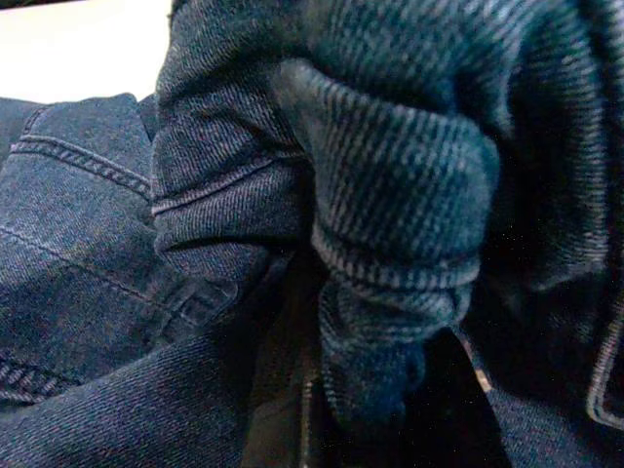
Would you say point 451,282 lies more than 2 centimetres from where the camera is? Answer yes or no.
Yes.
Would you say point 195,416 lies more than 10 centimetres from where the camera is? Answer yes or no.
No.
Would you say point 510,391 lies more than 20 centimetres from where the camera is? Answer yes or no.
No.
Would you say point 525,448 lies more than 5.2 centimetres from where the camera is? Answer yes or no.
Yes.
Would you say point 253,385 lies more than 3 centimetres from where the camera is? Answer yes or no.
Yes.
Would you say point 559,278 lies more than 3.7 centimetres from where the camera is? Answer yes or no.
Yes.
